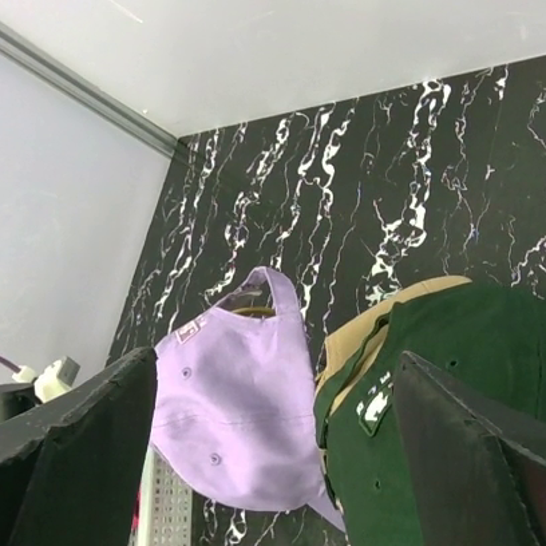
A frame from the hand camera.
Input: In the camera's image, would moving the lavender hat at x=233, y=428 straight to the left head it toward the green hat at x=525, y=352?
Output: no
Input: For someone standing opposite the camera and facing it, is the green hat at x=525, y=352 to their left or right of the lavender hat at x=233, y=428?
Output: left
